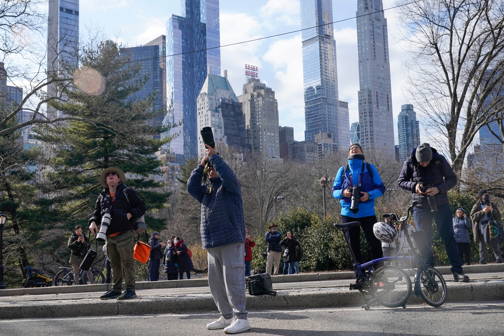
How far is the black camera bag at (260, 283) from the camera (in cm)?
561.7
